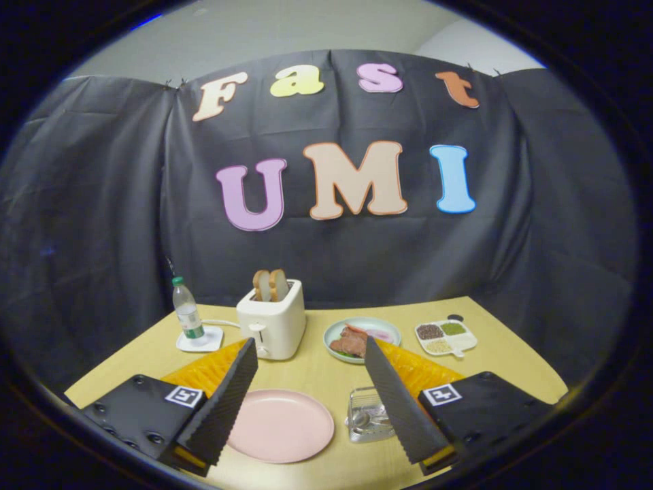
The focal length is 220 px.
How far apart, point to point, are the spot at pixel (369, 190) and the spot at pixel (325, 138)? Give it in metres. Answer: That's roughly 0.262 m.
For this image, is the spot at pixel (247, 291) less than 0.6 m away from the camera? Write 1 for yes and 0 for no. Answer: 0
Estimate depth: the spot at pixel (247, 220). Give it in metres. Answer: It's about 0.777 m away.
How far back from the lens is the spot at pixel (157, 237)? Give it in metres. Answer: It's about 0.815 m away.
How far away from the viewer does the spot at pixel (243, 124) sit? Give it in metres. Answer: 0.713 m.
